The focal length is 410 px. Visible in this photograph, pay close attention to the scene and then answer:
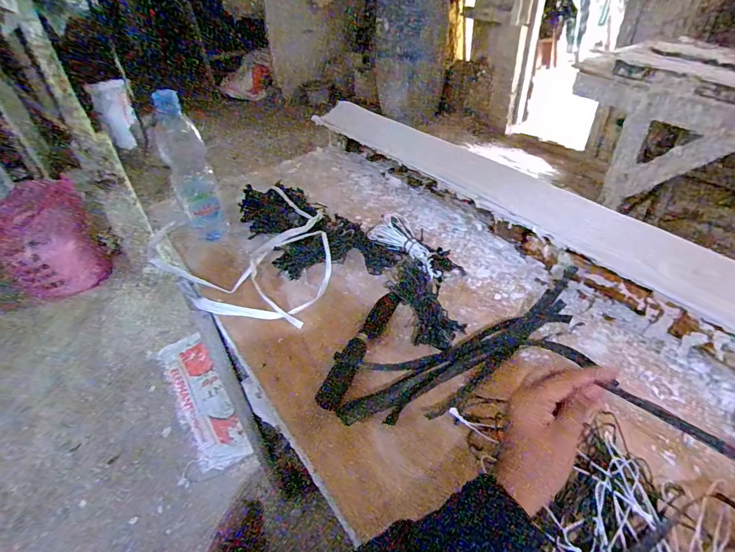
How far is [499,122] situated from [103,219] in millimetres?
2230

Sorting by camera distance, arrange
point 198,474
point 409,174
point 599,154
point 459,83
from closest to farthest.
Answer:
point 409,174 < point 198,474 < point 599,154 < point 459,83

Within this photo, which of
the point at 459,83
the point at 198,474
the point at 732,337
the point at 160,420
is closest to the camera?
the point at 732,337

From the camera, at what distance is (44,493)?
1121 millimetres

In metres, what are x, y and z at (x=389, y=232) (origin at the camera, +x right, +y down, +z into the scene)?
(0.034, -0.068, 0.645)

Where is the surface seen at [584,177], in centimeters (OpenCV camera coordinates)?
(122.6, -55.7, 232.3)

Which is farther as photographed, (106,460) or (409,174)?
(106,460)

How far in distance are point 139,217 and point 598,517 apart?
1813 mm

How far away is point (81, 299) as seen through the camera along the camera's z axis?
1.607 metres

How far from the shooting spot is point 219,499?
1.121 meters

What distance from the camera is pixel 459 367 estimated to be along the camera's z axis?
0.501m

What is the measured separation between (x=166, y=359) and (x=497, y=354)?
1.267 m

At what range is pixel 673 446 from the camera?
425mm

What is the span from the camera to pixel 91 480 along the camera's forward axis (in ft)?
3.790

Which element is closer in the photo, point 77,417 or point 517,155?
point 77,417

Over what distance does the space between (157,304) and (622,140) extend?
1.767m

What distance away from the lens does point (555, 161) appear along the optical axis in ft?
7.959

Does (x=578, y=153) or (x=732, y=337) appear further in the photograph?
(x=578, y=153)

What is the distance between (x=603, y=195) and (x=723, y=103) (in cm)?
40.6

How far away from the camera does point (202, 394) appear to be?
1328 mm

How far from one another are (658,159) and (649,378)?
1.066 m

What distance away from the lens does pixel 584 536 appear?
0.353 meters

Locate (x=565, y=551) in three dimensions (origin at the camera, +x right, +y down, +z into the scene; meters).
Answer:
(0.168, 0.233, 0.349)
